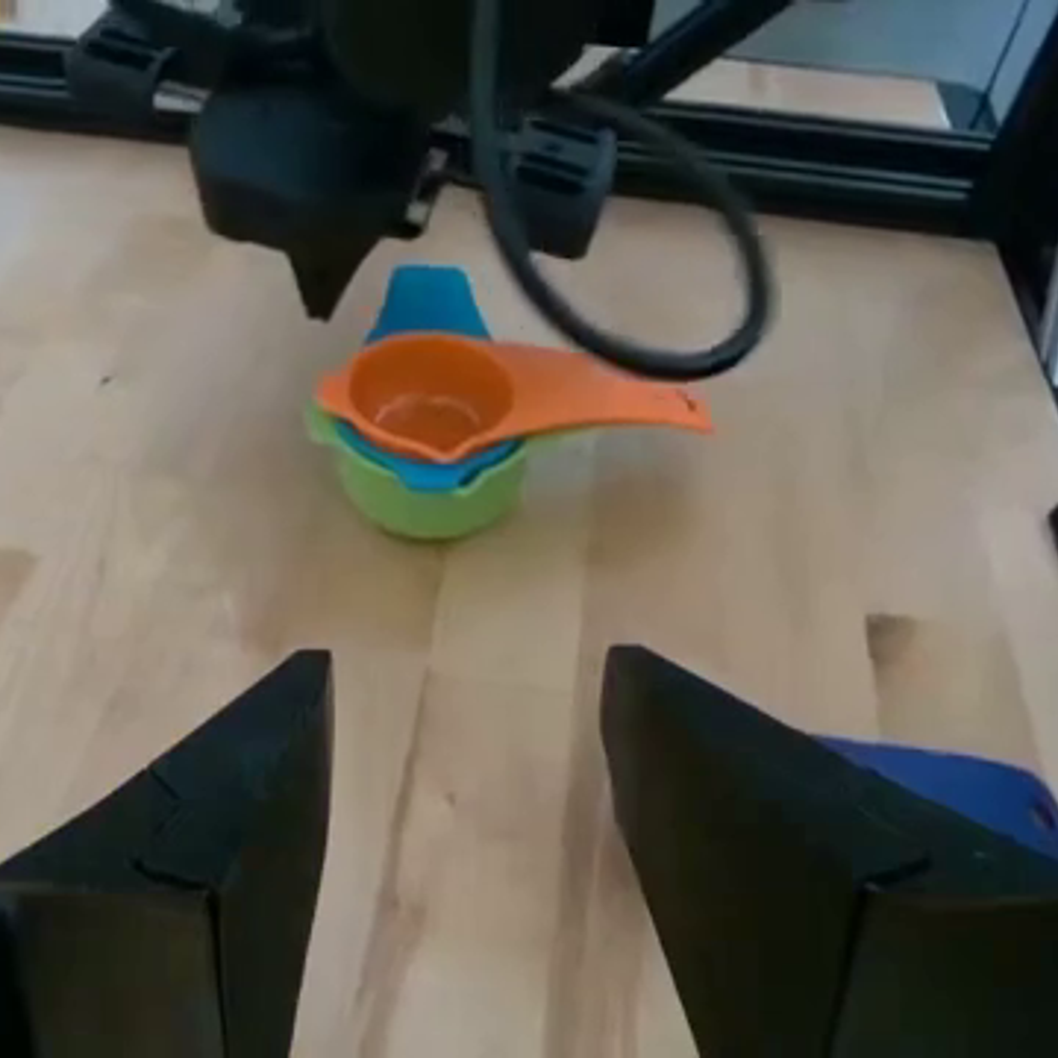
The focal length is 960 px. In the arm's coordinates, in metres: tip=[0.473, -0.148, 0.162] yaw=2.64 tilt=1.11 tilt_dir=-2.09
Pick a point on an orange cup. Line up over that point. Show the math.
Orange cup: at (442, 395)
Spot straight below the gripper: below the picture
Error right in the picture ≈ 0.012 m
Error up in the picture ≈ 0.196 m
Picture right, in the arm's axes = (cos(yaw), sin(yaw)) = (cos(2.64), sin(2.64)) = (-0.877, 0.481)
Picture up, in the arm's axes = (-sin(yaw), cos(yaw)) = (-0.481, -0.877)
Move = error right × picture right + error up × picture up = 0.012 × (-0.877, 0.481) + 0.196 × (-0.481, -0.877) = (-0.105, -0.166) m
Target = tip + move = (0.473, -0.148) + (-0.105, -0.166) = (0.368, -0.314) m
Distance to move = √((-0.105)² + (-0.166)²) = 0.196 m
Already lined up (within 0.02 m)? 0.196 ≥ 0.02, so no
